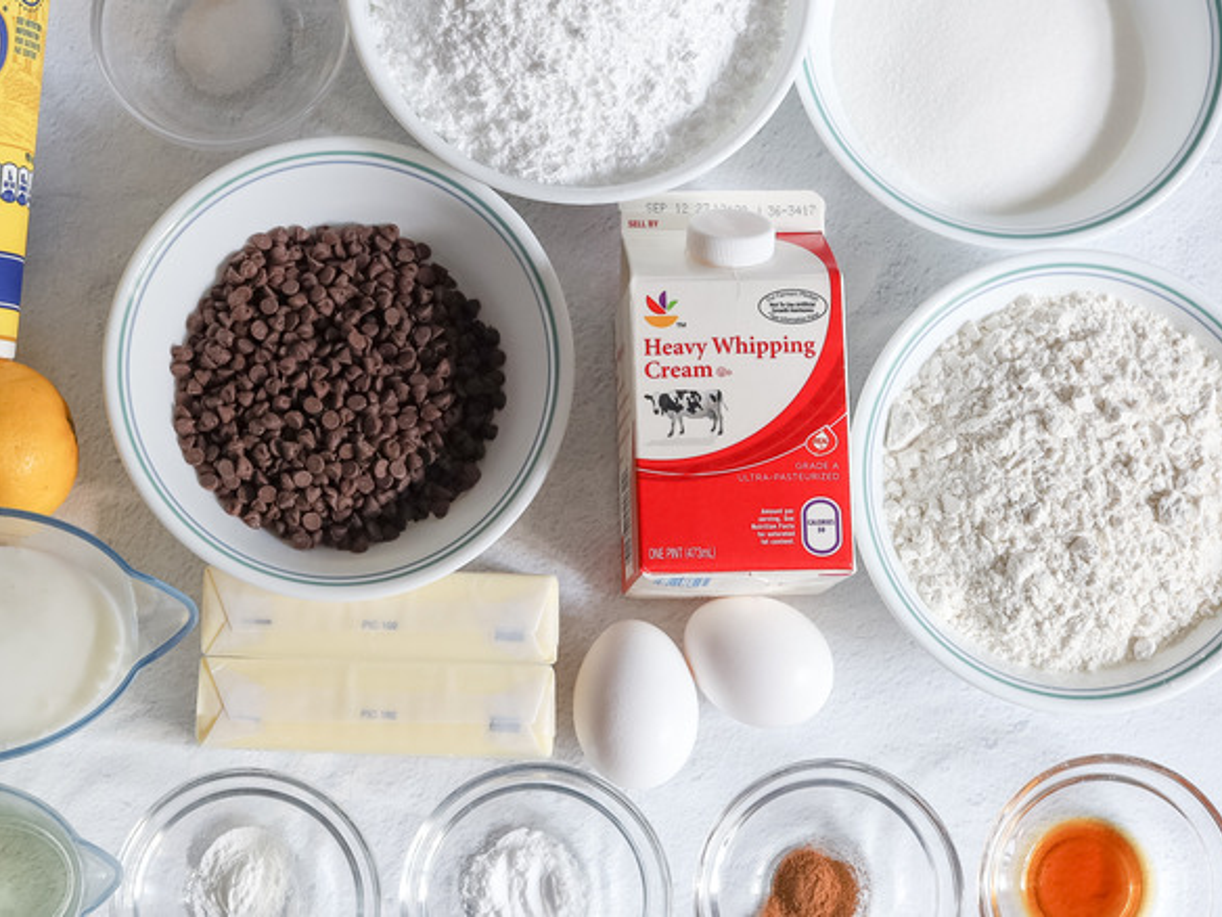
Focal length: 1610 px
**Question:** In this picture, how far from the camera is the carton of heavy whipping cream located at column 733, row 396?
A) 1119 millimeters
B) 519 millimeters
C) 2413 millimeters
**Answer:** B

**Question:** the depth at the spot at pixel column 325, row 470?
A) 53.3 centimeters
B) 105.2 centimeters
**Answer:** A

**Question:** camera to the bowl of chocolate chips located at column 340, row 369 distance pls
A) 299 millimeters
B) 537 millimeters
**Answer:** B

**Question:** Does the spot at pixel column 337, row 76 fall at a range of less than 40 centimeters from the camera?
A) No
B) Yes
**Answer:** A

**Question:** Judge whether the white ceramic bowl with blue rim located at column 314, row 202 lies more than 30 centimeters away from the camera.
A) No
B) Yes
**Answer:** B

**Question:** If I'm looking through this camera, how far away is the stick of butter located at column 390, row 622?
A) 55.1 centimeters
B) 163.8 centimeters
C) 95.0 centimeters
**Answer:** A

